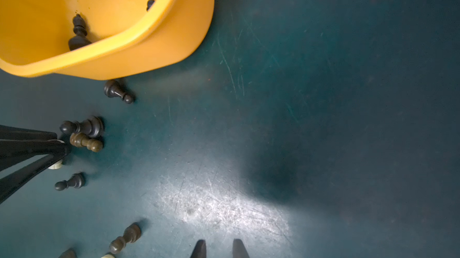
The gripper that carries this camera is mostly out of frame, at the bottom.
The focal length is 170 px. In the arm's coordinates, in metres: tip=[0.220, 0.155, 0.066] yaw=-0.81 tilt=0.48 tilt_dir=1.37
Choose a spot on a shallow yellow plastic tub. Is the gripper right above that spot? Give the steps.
Shallow yellow plastic tub: pixel (22, 30)
Going straight down, the gripper lands at: (214, 252)
Offset right in the image ≈ -0.156 m
Offset up in the image ≈ 0.135 m
Image right, in the arm's axes = (cos(yaw), sin(yaw)) = (cos(-0.81), sin(-0.81)) = (0.689, -0.724)
Image up, in the arm's axes = (-sin(yaw), cos(yaw)) = (0.724, 0.689)
Move = offset right × image right + offset up × image up = -0.156 × (0.689, -0.724) + 0.135 × (0.724, 0.689) = (-0.010, 0.206) m
Target = tip + move = (0.220, 0.155) + (-0.010, 0.206) = (0.210, 0.361) m
Distance to move = √((-0.010)² + 0.206²) = 0.206 m
Lined up (within 0.02 m)? 0.206 ≥ 0.02, so no
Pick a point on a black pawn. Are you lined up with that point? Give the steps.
Black pawn: pixel (76, 181)
Going straight down, the gripper lands at: (214, 252)
Offset right in the image ≈ -0.171 m
Offset up in the image ≈ 0.013 m
Image right, in the arm's axes = (cos(yaw), sin(yaw)) = (cos(-0.81), sin(-0.81)) = (0.689, -0.724)
Image up, in the arm's axes = (-sin(yaw), cos(yaw)) = (0.724, 0.689)
Move = offset right × image right + offset up × image up = -0.171 × (0.689, -0.724) + 0.013 × (0.724, 0.689) = (-0.108, 0.133) m
Target = tip + move = (0.220, 0.155) + (-0.108, 0.133) = (0.112, 0.288) m
Distance to move = √((-0.108)² + 0.133²) = 0.171 m
Lined up (within 0.02 m)? 0.171 ≥ 0.02, so no
